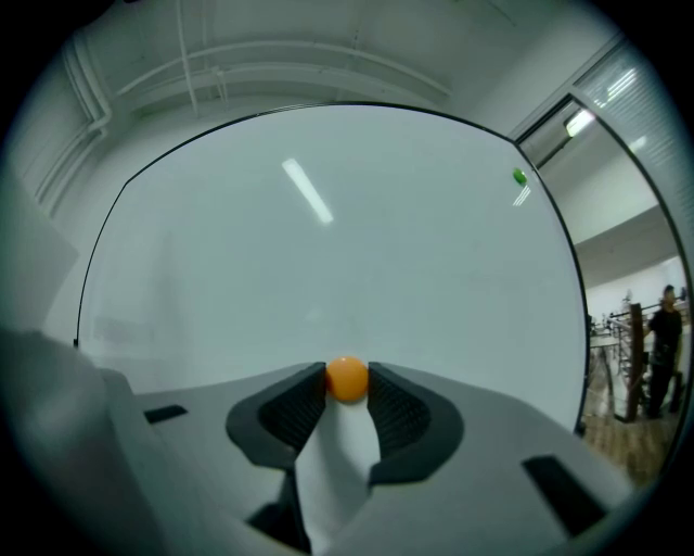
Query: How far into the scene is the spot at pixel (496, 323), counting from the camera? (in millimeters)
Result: 114 mm
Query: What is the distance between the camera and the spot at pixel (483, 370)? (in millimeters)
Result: 103 mm
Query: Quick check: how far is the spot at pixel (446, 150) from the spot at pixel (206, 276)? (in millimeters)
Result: 333 mm
